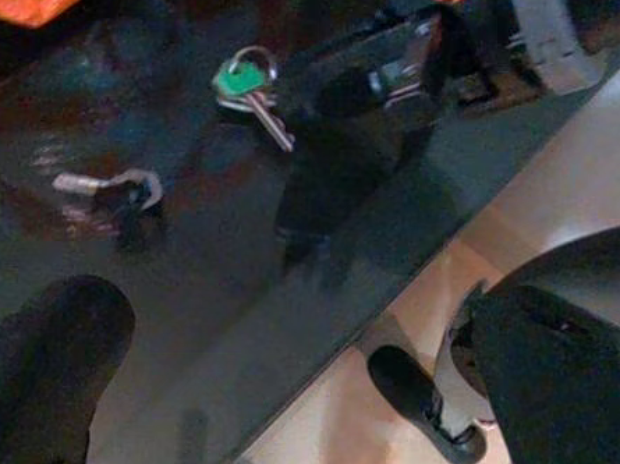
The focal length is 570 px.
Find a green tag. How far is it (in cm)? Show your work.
Location: (243, 81)
Opposite edges: (213, 80), (266, 80)
Size in pixels = 266 − 213 = 53 px
Real size ≈ 2.4 cm
Distance from the camera = focal length × real size ÷ size in pixels = 570 × 2.4 ÷ 53 = 25.8 cm
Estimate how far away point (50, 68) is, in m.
0.270
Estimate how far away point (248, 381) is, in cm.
22.8
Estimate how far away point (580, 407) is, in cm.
7.4
